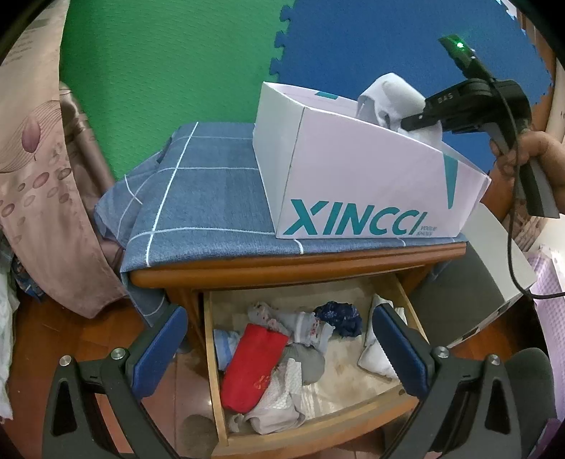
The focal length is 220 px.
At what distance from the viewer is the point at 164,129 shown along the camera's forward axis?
47.0 cm

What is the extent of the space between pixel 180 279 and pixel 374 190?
0.592 feet

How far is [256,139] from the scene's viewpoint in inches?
12.41

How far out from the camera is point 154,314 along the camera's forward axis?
0.715 feet

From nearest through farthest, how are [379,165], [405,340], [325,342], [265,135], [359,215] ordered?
[405,340] → [379,165] → [359,215] → [265,135] → [325,342]

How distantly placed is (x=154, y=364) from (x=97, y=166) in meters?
0.63

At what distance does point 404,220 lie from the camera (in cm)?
21.2

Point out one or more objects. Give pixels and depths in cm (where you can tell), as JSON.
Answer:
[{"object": "open wooden drawer", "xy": [310, 434]}, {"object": "blue checked cloth", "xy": [195, 198], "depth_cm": 21.9}, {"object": "wooden cabinet", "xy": [299, 265], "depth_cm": 19.2}, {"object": "red garment", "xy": [253, 367], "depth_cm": 23.1}, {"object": "pink patterned curtain", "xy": [33, 170]}, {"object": "grey box", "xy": [494, 263]}]

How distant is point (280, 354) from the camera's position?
0.827ft

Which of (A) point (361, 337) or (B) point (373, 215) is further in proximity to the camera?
(A) point (361, 337)

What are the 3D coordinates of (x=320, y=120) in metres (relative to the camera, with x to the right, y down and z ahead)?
(0.024, -0.070, 0.128)

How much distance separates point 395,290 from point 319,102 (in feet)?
1.24

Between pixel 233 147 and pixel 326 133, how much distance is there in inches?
9.42

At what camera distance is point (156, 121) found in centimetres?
45.2

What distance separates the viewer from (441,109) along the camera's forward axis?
173 millimetres

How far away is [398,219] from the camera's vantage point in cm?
20.9

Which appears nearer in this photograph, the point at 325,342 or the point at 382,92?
the point at 382,92

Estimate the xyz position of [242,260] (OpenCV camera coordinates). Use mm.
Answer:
(-32, 25, 177)
